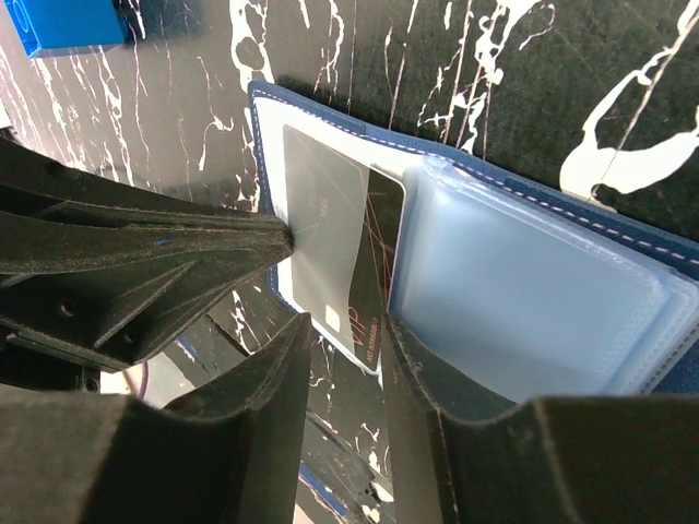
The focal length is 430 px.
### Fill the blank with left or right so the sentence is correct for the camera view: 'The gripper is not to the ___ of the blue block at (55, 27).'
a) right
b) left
b) left

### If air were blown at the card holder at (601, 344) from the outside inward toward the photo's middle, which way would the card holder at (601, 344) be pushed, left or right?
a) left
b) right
a) left

